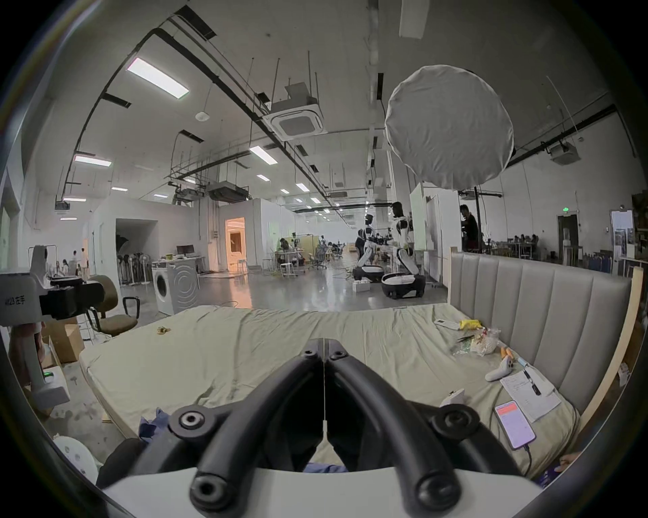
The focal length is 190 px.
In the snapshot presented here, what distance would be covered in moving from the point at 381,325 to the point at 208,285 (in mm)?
5432

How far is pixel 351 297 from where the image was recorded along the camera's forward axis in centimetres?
328.9

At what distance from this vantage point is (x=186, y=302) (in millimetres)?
2406

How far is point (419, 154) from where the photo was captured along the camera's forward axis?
1063mm

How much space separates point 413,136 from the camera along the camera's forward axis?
3.222 feet

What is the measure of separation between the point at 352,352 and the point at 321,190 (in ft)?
27.126

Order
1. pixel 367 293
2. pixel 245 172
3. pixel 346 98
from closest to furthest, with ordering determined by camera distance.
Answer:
pixel 367 293, pixel 346 98, pixel 245 172

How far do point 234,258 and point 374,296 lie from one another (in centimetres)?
671.8

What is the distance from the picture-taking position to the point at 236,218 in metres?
7.677

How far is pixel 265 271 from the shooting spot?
7.265m

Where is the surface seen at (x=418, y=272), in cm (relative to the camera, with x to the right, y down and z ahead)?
(154.9, 22.7, 291.0)

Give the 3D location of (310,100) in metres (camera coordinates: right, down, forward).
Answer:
(-0.239, -2.816, 2.641)

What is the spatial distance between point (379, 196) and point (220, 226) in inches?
283.14

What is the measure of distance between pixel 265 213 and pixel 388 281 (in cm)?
631.9

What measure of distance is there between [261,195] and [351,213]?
4278 mm

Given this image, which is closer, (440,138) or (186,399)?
(186,399)

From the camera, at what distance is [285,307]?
3.050 metres

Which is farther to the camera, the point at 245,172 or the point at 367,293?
the point at 245,172

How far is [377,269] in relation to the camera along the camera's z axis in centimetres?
416.5

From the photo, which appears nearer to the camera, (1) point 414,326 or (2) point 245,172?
(1) point 414,326

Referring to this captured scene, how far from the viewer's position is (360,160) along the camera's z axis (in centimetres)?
809.6

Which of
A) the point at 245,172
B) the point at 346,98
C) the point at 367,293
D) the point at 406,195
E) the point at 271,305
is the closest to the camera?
the point at 271,305

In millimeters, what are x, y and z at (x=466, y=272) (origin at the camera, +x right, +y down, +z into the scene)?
(788, 72, 868)
